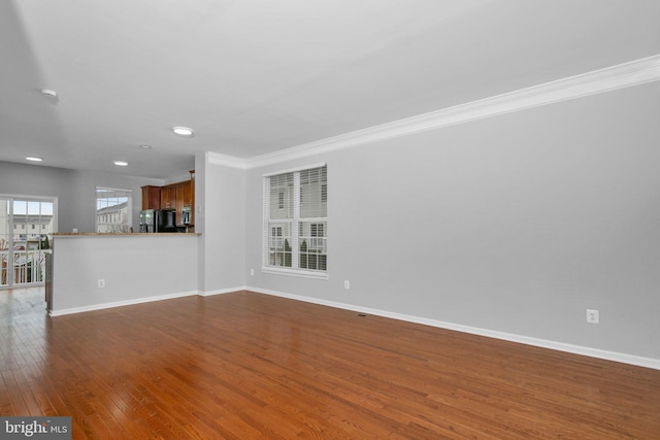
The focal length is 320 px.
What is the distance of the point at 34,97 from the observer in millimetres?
3350

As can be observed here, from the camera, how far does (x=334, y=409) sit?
6.81 feet

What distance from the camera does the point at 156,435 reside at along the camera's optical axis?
181cm

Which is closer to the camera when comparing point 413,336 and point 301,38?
point 301,38

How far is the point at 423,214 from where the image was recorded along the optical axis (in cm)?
402

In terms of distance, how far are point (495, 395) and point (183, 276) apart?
5109 millimetres

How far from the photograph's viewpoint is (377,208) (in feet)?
14.6

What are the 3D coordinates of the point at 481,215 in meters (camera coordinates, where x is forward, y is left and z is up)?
(3.59, -1.67, 0.05)

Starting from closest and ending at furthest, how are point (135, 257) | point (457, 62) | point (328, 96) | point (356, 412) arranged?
point (356, 412) < point (457, 62) < point (328, 96) < point (135, 257)

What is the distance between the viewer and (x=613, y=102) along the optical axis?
2.90 metres

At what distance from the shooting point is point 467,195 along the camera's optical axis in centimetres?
368

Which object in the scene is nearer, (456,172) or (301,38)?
(301,38)

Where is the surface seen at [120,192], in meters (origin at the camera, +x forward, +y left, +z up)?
(7.97, 5.16, 0.69)

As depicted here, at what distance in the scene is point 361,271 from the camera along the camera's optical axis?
15.1 ft

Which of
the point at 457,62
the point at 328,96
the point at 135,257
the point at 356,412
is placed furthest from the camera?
the point at 135,257

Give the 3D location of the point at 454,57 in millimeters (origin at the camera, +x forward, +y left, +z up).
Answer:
(2662, -1022, 1339)

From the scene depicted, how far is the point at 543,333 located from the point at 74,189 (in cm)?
895

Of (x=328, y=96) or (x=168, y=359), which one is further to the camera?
(x=328, y=96)

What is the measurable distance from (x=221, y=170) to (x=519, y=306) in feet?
16.6

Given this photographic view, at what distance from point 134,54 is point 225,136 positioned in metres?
2.26

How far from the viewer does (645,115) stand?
2.76m

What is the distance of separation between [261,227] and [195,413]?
4164 millimetres

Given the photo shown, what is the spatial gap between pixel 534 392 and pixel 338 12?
2.94 m
